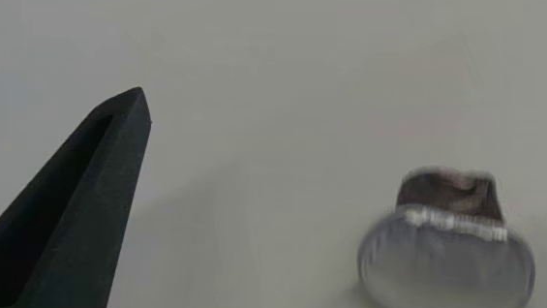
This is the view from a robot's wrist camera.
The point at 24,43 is 0.0 centimetres above the table.
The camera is 14.6 centimetres above the table.
